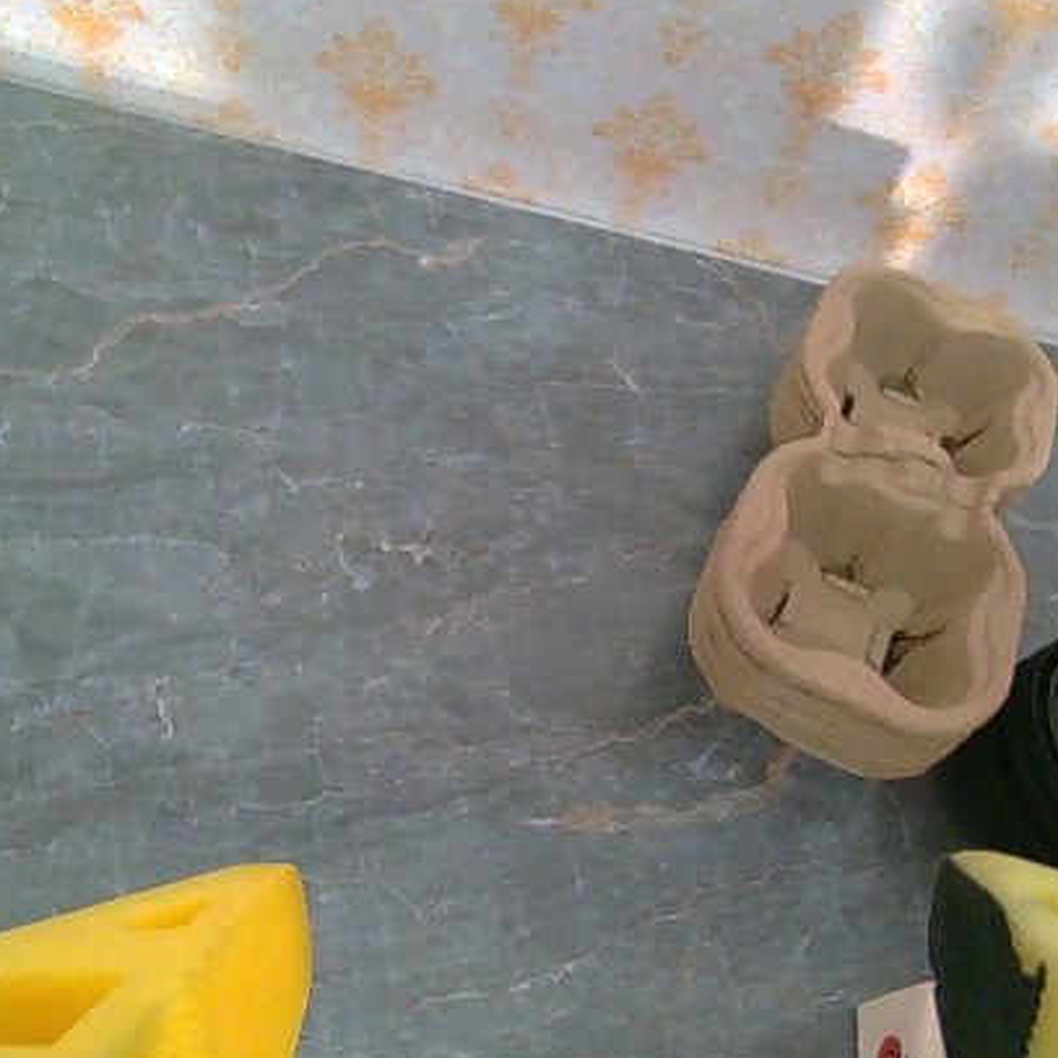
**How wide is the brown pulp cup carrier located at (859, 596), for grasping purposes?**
About 0.103 m.

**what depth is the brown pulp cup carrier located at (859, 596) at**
About 0.392 m.

